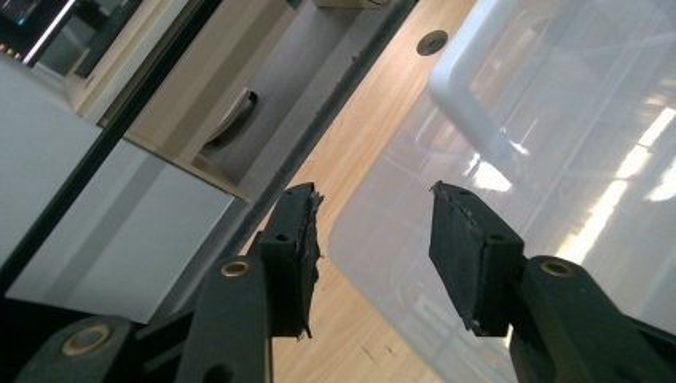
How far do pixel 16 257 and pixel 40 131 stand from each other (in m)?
0.424

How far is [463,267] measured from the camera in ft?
0.276

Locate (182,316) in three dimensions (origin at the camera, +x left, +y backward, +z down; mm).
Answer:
(29, -65, 24)

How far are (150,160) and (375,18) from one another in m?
1.214

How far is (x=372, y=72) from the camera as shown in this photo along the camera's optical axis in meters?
0.580

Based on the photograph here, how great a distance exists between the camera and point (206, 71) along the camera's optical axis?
1.348 metres

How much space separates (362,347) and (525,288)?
352 millimetres

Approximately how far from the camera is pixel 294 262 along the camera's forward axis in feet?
0.242

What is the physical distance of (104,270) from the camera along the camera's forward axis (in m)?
1.346

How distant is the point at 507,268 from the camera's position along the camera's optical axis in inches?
2.88

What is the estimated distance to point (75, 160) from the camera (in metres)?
1.169

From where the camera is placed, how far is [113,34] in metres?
1.313

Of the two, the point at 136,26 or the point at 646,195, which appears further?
the point at 136,26

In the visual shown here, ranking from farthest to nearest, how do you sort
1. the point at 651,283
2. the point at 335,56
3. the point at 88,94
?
the point at 335,56 → the point at 88,94 → the point at 651,283

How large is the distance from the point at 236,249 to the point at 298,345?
1163 mm

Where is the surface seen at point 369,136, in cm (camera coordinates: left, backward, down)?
(-4.8, -51.9, -8.0)
